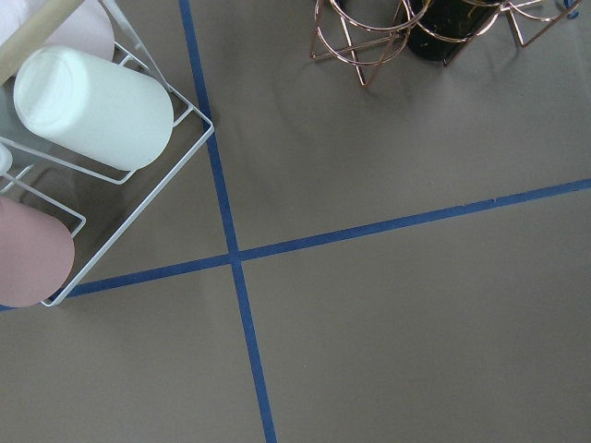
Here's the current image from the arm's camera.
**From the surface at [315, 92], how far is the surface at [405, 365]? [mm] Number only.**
284

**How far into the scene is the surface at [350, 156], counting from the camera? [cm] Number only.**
42.9

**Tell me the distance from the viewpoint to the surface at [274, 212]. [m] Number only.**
0.420

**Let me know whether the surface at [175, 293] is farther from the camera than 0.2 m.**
yes

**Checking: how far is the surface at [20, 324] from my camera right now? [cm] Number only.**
39.8

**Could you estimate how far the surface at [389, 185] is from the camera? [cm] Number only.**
42.9

